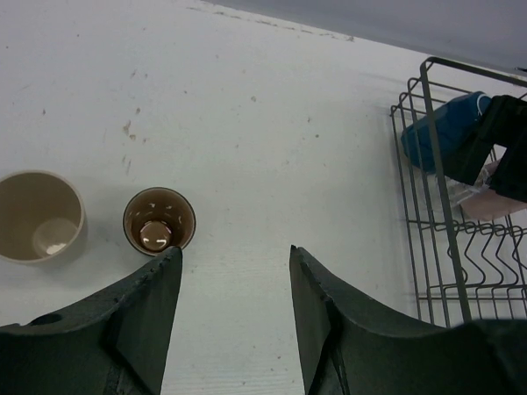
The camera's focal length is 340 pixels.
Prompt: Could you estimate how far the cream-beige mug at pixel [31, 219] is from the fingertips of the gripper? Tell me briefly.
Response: My estimate: 28.6 cm.

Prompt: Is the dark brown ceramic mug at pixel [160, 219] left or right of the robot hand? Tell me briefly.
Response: Confirmed: left.

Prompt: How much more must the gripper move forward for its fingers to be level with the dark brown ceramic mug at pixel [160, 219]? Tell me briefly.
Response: 17.6 cm along the approach axis.

